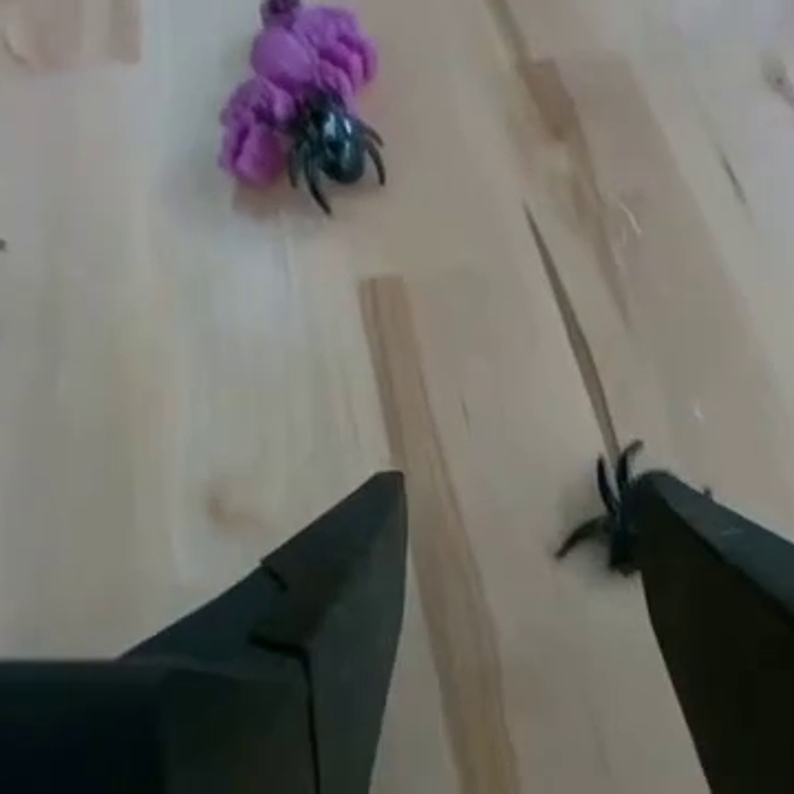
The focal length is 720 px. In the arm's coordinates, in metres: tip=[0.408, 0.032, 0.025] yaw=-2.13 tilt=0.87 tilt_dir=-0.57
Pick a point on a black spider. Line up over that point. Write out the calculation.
Black spider: at (614, 517)
Where the gripper would land: (520, 572)
Error right in the image ≈ 0.019 m
Error up in the image ≈ 0.011 m
Image right, in the arm's axes = (cos(yaw), sin(yaw)) = (cos(-2.13), sin(-2.13)) = (-0.531, -0.848)
Image up, in the arm's axes = (-sin(yaw), cos(yaw)) = (0.848, -0.531)
Move = error right × image right + error up × image up = 0.019 × (-0.531, -0.848) + 0.011 × (0.848, -0.531) = (-0.001, -0.022) m
Target = tip + move = (0.408, 0.032) + (-0.001, -0.022) = (0.407, 0.010) m
Length of the move = √((-0.001)² + (-0.022)²) = 0.022 m
Already lined up (within 0.02 m)? 0.022 ≥ 0.02, so no
